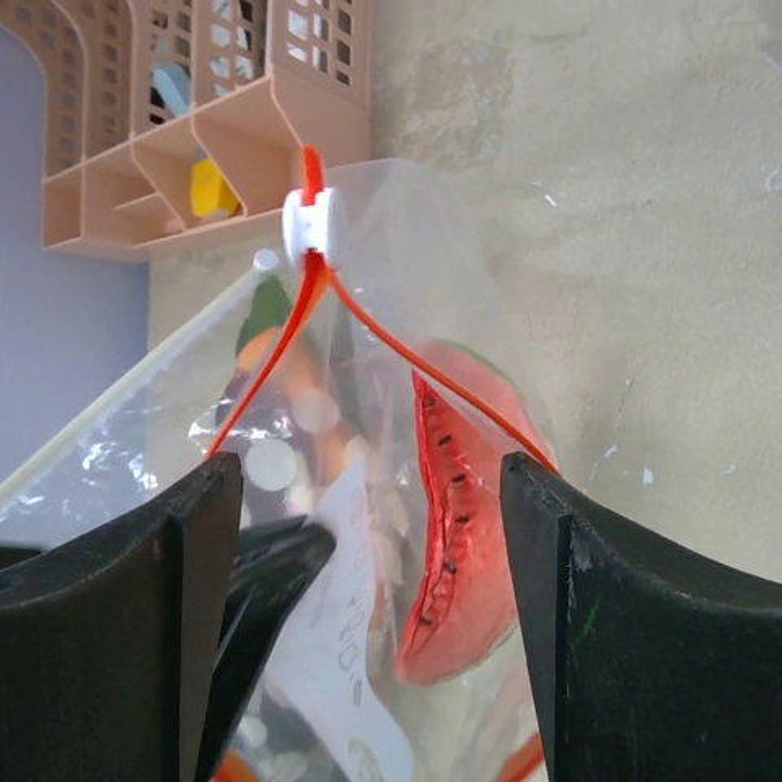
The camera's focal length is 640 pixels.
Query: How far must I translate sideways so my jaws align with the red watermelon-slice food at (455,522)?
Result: Right by 0.034 meters
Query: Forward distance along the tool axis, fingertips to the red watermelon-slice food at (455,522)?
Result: 0.044 meters
